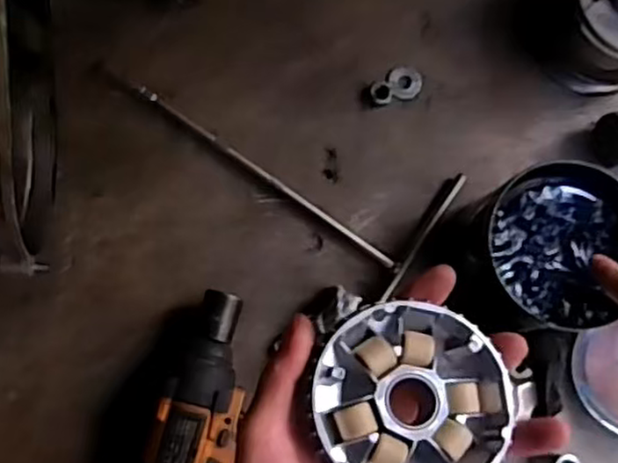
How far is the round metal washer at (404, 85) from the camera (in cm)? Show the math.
Endpoints: (386, 79), (423, 79)
Real span ≈ 3.1 cm
Span in pixels = 423 - 386 = 37 px
Focal length ≈ 690 px
Distance from the camera = focal length * real span / span in pixels = 690 * 3.1 / 37 = 57.8 cm
